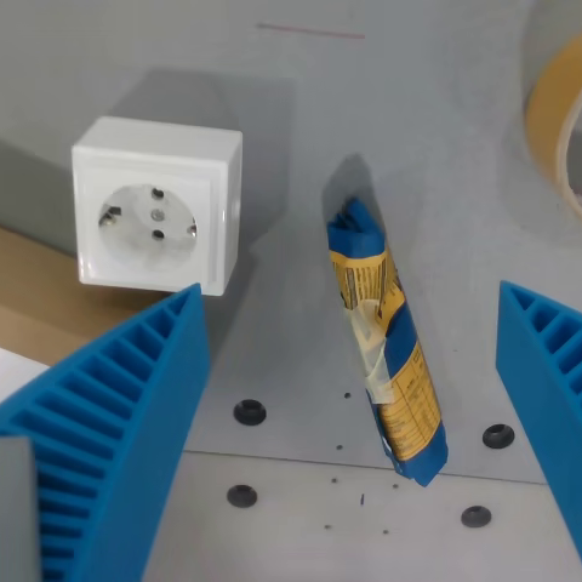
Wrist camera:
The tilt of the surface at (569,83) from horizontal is 88°.
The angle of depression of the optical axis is 62°.
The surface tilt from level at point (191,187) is 2°.
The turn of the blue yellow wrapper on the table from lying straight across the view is 72°.
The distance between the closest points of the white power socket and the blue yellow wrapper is 3.9 centimeters.
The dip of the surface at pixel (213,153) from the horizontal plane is 88°.
